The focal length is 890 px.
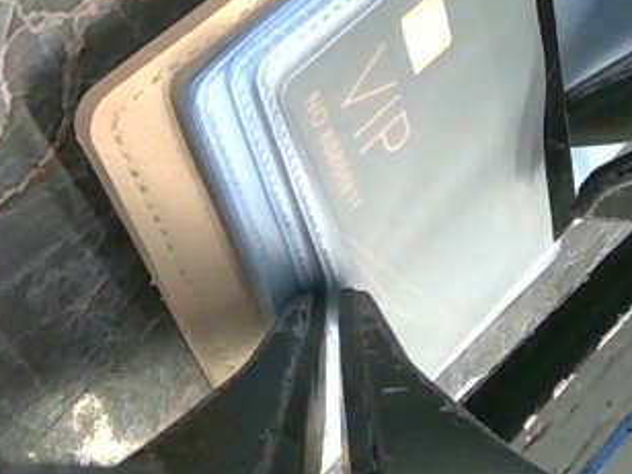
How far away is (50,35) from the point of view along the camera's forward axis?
103mm

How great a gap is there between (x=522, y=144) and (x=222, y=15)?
0.240 ft

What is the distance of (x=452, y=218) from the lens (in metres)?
0.16

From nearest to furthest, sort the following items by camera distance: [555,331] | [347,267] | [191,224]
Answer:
1. [191,224]
2. [347,267]
3. [555,331]

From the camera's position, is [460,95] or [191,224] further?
[460,95]

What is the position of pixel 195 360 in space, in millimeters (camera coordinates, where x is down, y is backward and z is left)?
(19, -136, 18)

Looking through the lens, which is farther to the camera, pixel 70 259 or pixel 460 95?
pixel 460 95

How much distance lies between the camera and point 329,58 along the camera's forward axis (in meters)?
0.12

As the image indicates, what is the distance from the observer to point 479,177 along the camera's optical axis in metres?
0.16

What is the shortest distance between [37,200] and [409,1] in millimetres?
59

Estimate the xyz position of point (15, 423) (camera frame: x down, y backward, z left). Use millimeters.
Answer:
(25, -122, 41)

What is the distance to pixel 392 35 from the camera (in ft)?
0.42

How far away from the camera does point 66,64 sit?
0.11m

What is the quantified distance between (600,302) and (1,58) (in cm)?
21.7

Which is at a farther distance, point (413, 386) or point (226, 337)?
point (226, 337)

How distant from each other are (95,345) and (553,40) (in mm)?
95

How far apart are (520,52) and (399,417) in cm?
8.3

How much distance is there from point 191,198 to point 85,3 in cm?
2.9

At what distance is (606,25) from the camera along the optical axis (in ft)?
0.58

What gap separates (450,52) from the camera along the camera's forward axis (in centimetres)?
13.9

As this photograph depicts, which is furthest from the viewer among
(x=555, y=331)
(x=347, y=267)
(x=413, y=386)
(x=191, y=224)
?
(x=555, y=331)

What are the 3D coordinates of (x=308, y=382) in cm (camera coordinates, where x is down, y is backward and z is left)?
(1.7, -10.6, 0.1)

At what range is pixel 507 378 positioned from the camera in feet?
0.83
